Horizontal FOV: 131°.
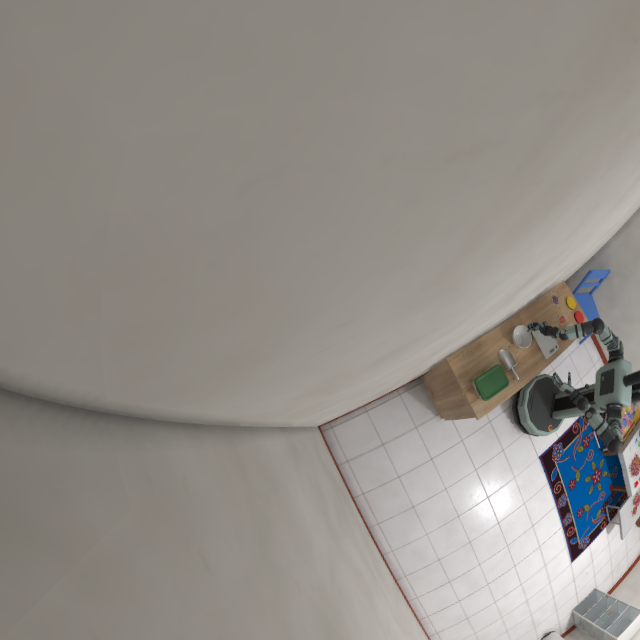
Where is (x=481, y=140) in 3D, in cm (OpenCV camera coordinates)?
(9.4, -10.4, 12.0)

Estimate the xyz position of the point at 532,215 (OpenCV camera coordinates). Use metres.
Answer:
(0.252, -0.124, 0.247)

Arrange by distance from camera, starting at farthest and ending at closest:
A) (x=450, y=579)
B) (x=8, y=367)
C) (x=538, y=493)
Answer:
(x=538, y=493)
(x=450, y=579)
(x=8, y=367)

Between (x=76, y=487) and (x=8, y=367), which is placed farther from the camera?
(x=76, y=487)

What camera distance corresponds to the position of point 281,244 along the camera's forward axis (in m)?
0.141

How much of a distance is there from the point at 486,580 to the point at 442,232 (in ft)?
9.758

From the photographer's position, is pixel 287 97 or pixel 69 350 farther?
pixel 69 350

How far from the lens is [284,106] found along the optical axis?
0.075 metres

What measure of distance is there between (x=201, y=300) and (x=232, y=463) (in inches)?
16.77

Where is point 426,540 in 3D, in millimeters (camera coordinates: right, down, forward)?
(858, 1776, 1639)

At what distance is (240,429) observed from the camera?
1.919 ft

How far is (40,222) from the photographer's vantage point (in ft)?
0.198

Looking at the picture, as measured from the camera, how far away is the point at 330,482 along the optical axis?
4.391 feet

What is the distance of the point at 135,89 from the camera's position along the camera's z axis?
0.155 ft

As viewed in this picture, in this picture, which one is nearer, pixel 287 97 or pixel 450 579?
pixel 287 97

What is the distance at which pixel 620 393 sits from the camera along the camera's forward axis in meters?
0.850

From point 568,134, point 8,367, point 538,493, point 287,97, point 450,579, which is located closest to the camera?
point 287,97

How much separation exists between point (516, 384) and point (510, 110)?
1768 millimetres

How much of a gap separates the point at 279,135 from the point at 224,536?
446mm

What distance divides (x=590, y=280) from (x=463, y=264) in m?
3.016

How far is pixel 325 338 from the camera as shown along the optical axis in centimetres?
30.0

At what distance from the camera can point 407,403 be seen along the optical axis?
209.4cm

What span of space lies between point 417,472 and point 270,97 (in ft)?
7.691
